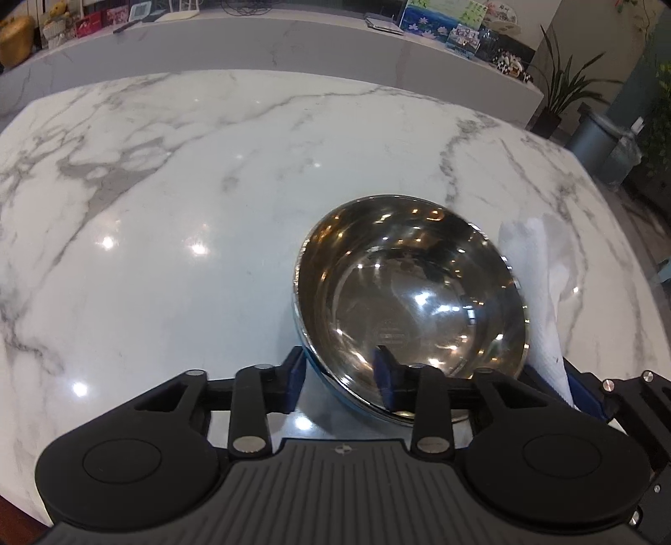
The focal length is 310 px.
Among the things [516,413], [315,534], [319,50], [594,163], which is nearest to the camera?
[315,534]

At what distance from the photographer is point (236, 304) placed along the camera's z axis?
203mm

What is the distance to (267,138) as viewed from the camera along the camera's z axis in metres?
0.30

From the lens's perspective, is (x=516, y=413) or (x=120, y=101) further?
(x=120, y=101)

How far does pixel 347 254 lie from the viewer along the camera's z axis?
0.573 ft

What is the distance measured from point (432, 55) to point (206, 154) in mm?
1297

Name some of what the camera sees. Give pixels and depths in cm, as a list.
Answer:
- marble desk (168, 209): 23.1 cm

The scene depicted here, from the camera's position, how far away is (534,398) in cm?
7.4

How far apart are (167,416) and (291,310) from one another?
0.472 feet

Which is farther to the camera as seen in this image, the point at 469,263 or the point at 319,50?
the point at 319,50

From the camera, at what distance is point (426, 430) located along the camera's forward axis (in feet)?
0.22

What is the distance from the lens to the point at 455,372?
17.0 centimetres

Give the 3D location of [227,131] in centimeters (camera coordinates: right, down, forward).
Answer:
(-12.5, -16.2, 29.9)

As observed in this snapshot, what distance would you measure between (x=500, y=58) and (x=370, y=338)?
5.536 feet

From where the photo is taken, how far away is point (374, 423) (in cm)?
17.9

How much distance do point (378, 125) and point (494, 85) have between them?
50.83 inches

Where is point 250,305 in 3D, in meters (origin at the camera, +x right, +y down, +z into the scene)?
(-0.061, 0.018, 0.204)

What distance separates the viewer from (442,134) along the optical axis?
0.38m
